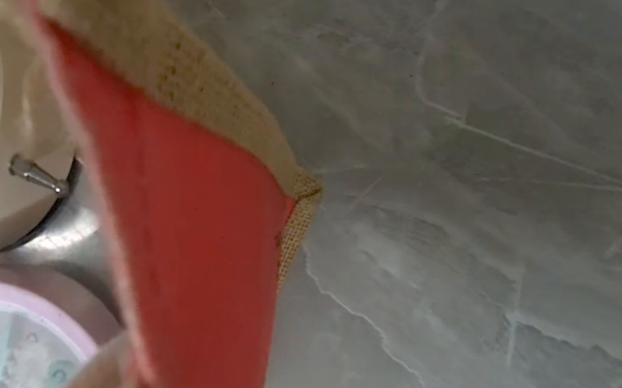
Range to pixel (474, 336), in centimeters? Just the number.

28.6

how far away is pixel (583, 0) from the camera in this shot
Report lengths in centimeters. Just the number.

32.0

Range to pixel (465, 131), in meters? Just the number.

0.306

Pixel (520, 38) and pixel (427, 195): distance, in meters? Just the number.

0.089

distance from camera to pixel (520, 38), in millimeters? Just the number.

316

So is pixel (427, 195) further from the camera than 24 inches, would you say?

no

